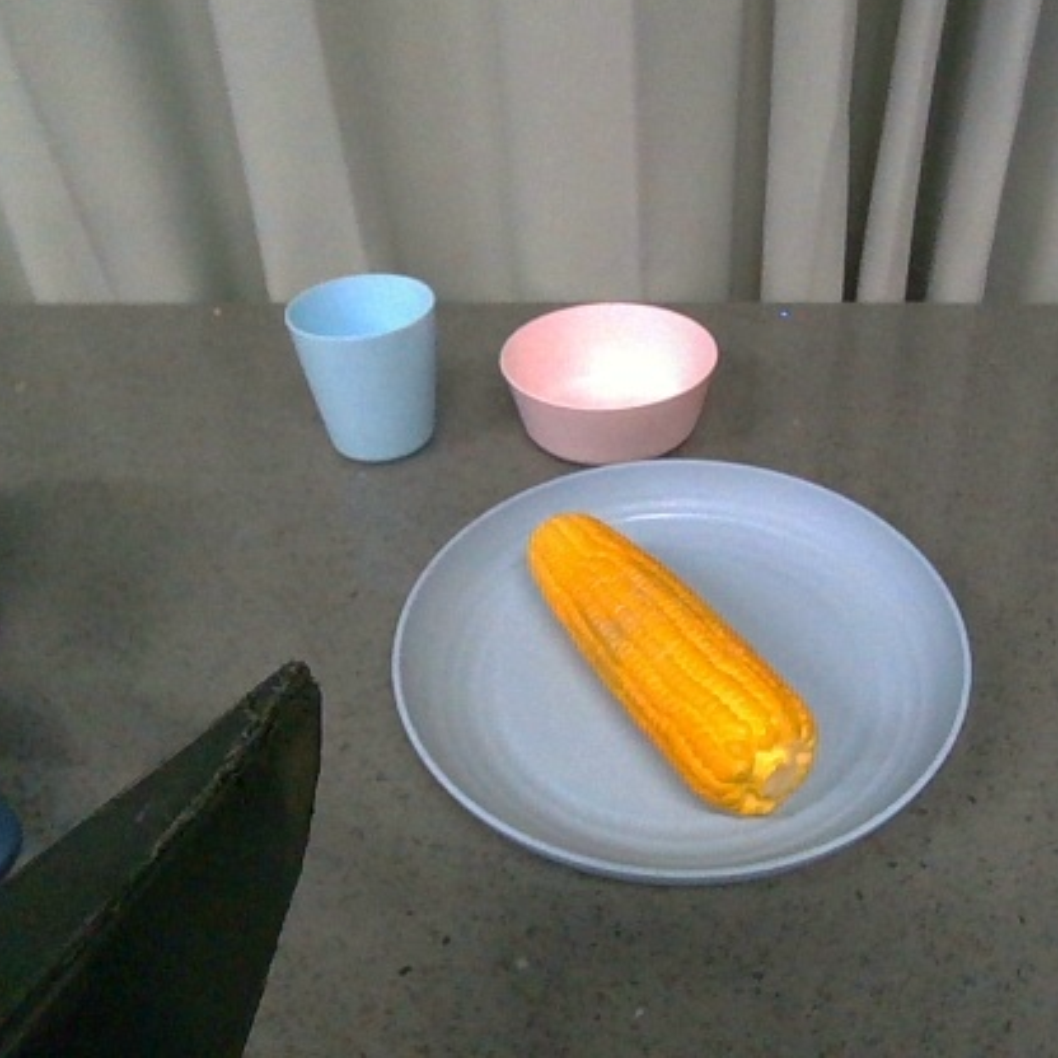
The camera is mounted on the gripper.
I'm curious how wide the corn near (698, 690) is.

4.8 cm

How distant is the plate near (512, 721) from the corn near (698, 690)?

8.4 cm

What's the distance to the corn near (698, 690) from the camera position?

35.4 cm

